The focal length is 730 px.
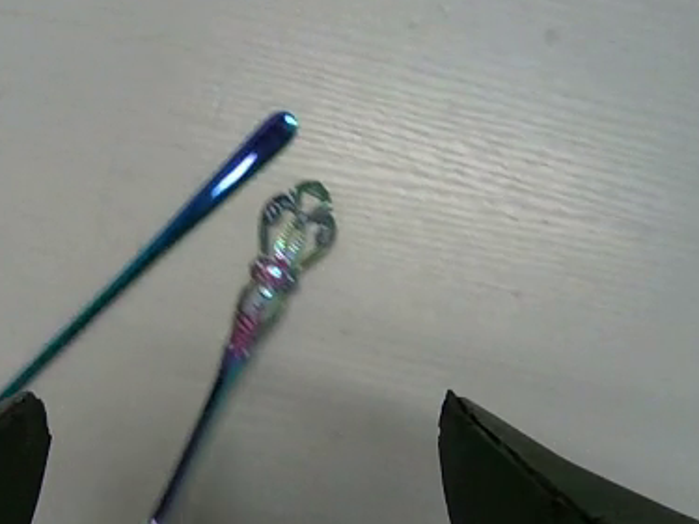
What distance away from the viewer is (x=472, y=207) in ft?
0.825

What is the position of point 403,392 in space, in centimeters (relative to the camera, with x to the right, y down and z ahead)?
(1.8, 4.5, 24.9)

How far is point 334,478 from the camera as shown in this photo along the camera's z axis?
0.816ft

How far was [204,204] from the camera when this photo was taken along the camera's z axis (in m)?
0.253

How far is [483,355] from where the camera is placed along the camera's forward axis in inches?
9.82

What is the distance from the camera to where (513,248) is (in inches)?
9.87

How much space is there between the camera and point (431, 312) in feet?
0.821

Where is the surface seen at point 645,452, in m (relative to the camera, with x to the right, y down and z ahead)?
(0.098, 0.063, 0.247)

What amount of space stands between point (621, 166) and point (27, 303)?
20.9cm

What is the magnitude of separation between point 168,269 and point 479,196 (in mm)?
109

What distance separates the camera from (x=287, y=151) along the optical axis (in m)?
0.254

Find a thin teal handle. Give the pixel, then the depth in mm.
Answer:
(142, 258), 253 mm

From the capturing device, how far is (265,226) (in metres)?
0.252

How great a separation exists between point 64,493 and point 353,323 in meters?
0.122

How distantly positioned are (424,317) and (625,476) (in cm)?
8.5
